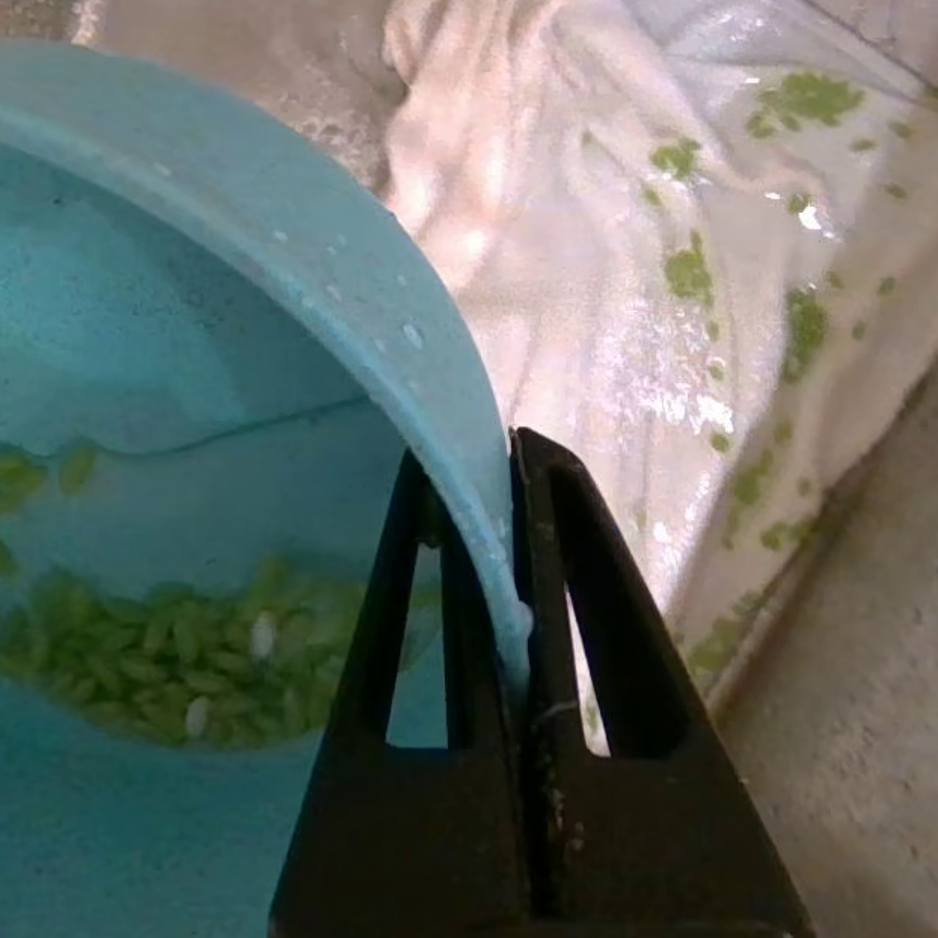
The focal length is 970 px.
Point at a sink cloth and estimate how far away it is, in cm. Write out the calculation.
Position in the image: (708, 211)
Edges: (394, 116), (882, 433)
Size in the image = sqrt((882 - 394)**2 + (433 - 116)**2) = 582 px
True size ~ 23.5 cm
Distance = focal length * true size / size in the image = 970 * 23.5 / 582 = 39.2 cm
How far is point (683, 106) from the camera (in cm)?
37.0
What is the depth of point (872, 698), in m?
0.342
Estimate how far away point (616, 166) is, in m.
0.379
